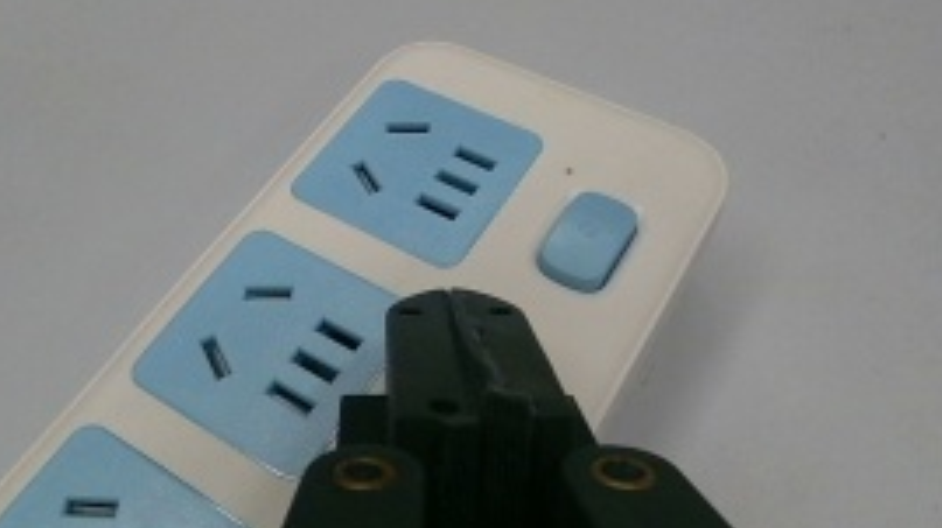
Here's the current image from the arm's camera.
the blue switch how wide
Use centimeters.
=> The estimated width of the blue switch is 1.2 cm.
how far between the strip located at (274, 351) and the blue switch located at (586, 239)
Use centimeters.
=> The vector from the strip to the blue switch has a length of 5.3 cm.
